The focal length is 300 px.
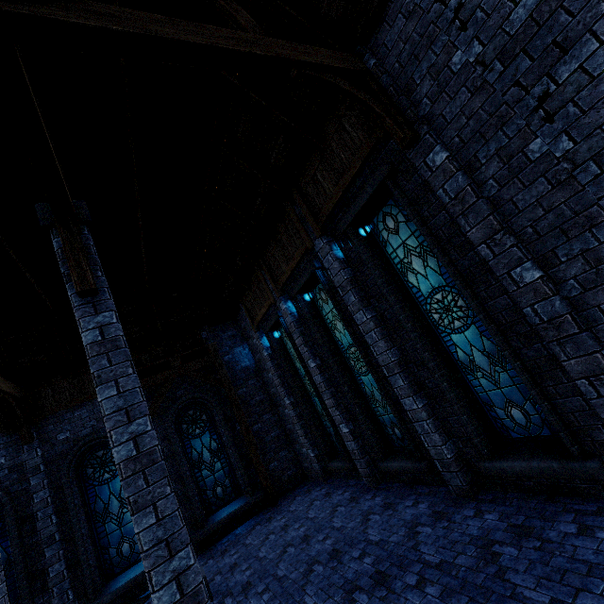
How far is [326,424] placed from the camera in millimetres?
10109

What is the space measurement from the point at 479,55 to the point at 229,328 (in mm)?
11693

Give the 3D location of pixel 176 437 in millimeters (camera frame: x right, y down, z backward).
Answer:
(-4393, 4758, -10609)

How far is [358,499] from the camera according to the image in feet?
24.9

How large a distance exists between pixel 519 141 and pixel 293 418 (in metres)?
10.1

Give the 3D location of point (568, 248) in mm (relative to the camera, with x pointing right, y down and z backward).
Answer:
(2955, -591, -3348)

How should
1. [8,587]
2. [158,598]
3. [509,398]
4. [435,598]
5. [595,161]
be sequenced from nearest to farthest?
[595,161] → [158,598] → [435,598] → [509,398] → [8,587]

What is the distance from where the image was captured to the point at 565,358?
3590mm

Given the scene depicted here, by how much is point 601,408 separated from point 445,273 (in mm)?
2571

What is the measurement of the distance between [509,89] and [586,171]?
125 cm

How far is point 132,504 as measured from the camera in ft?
11.8

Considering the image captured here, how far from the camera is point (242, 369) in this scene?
12.6 metres

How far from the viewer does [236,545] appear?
875 centimetres

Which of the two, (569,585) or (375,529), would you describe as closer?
(569,585)

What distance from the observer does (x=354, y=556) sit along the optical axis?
17.7ft

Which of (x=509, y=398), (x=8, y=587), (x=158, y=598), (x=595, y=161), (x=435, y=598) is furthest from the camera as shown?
(x=8, y=587)

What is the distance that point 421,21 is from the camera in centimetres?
396

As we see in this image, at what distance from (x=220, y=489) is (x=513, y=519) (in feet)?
31.1

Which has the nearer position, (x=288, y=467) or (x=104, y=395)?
(x=104, y=395)

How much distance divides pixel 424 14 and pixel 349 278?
4178 millimetres

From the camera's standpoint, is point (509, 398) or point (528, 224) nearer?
point (528, 224)

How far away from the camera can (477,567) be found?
3863 millimetres

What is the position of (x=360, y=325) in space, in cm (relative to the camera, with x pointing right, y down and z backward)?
(127, 50, -649)
